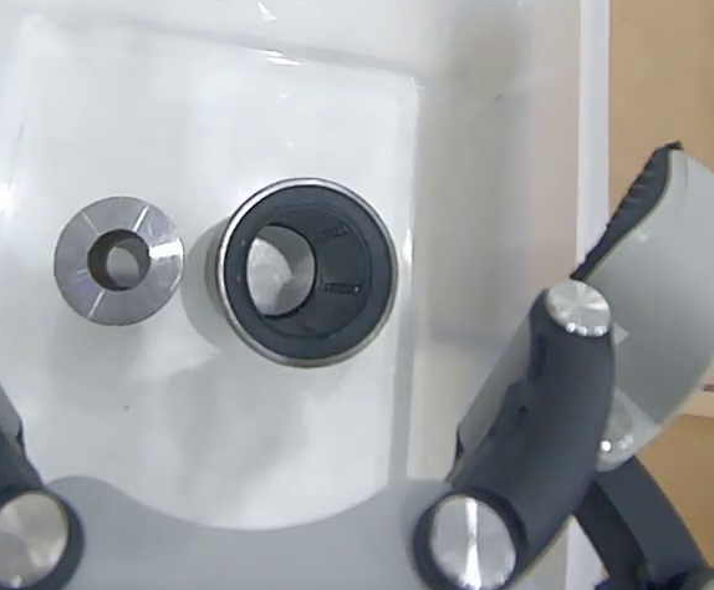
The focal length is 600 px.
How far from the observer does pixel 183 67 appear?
220 mm

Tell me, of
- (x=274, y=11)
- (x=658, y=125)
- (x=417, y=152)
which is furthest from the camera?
(x=658, y=125)

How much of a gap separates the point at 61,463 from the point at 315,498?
0.092 meters

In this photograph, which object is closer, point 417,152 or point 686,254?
point 686,254

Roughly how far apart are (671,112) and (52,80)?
0.273m

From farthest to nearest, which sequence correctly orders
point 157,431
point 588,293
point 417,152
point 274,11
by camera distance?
point 417,152 → point 157,431 → point 274,11 → point 588,293

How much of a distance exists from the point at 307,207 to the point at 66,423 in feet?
0.404

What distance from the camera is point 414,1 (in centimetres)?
19.0

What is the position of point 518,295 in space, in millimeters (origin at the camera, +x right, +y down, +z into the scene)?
(45, 0, 184)

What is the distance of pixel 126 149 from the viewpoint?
0.709 feet

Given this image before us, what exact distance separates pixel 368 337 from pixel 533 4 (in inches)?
4.45

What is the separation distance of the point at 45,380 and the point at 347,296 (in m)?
0.116

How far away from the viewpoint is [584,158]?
0.159 metres

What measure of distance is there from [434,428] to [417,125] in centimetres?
11.7

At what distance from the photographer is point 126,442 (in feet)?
0.730

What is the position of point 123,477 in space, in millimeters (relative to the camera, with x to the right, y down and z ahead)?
(-84, 65, 223)

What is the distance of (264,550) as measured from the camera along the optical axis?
0.065m

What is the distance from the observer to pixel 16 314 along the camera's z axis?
0.686 feet

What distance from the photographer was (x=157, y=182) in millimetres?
220

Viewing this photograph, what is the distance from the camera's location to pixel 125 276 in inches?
7.00

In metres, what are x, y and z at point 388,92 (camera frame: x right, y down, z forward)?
(0.013, -0.083, 0.243)

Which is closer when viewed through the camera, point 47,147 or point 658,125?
point 47,147

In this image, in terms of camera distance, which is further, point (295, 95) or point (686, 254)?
point (295, 95)
